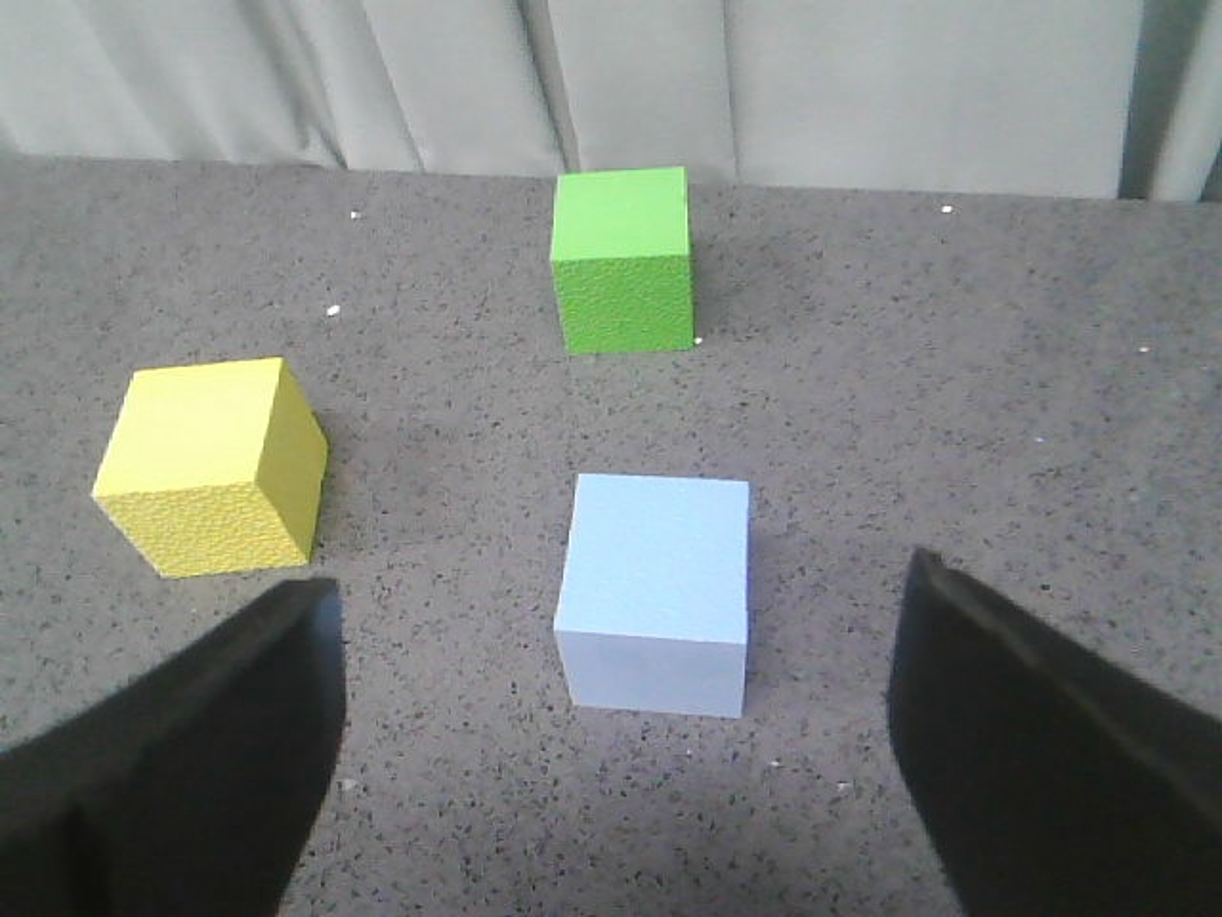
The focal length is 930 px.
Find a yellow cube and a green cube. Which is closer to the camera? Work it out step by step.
Yellow cube: at (214, 463), depth ≈ 34.5 cm
Green cube: at (621, 243), depth ≈ 40.5 cm
Compare the depths: 34.5 < 40.5
Closer: yellow cube
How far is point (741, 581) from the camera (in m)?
0.29
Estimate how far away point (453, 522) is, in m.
0.39
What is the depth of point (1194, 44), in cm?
43.9
